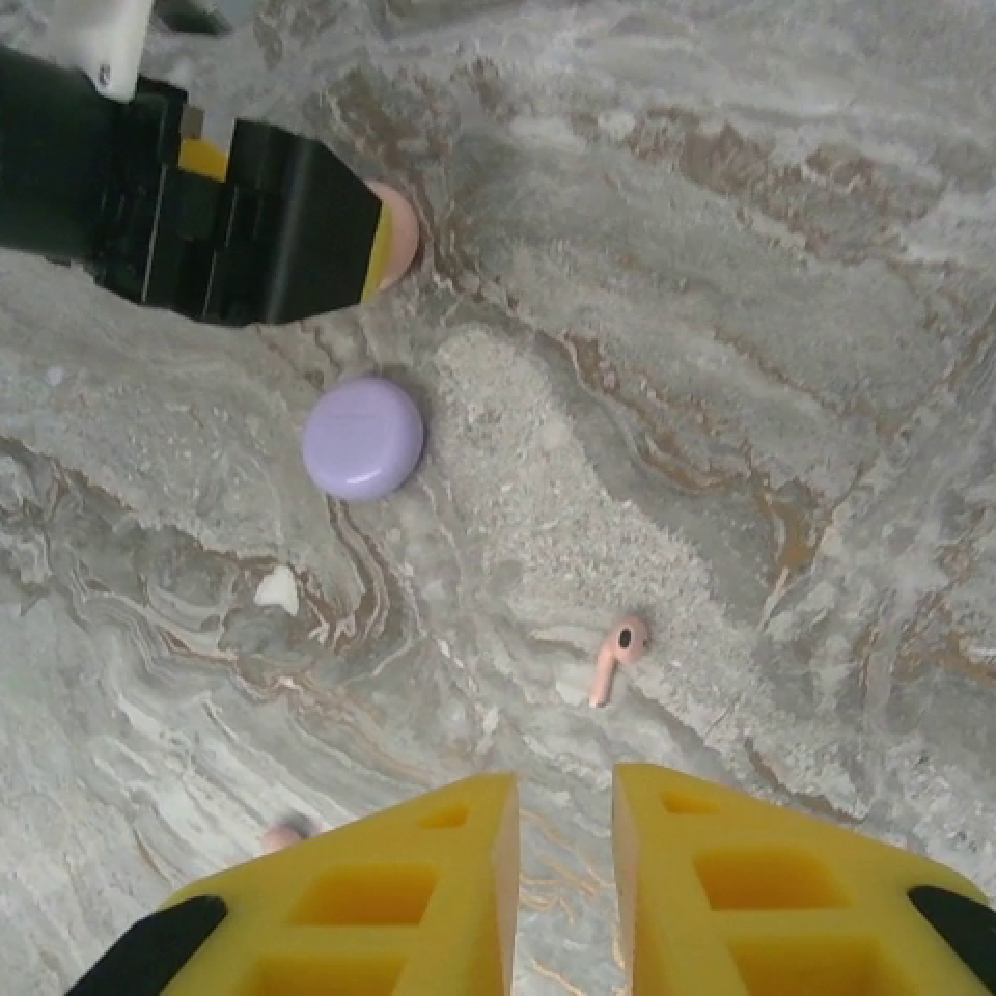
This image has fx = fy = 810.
<question>Let me know the depth of the pink earbud at [613, 660].</question>
<answer>around 27 centimetres</answer>
<question>how far r the fingers from the lilac case at [362, 440]</question>
<answer>around 23 centimetres</answer>
<question>Determine the left-right offset of the pink earbud at [613, 660] from the fingertips.</question>
<answer>right: 2 centimetres</answer>
